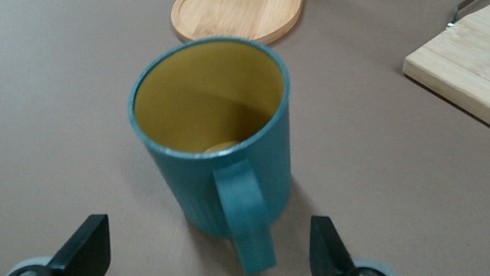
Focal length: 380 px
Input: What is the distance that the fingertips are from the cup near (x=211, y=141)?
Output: Distance is 11.5 cm.
